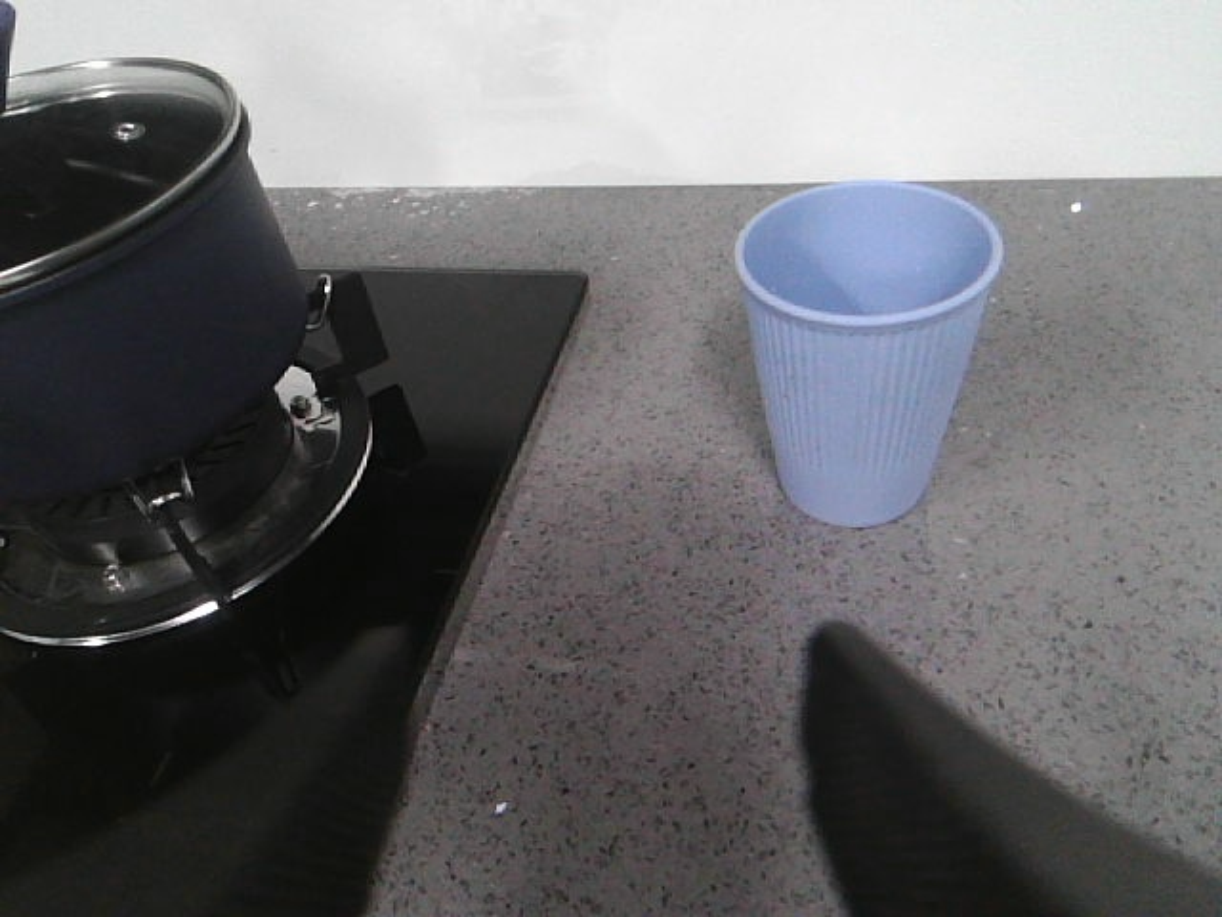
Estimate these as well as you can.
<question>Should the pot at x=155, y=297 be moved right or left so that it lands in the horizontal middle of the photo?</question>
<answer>right</answer>
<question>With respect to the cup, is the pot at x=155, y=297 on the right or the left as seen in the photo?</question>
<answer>left</answer>
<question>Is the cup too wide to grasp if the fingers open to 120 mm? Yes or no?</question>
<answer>no</answer>
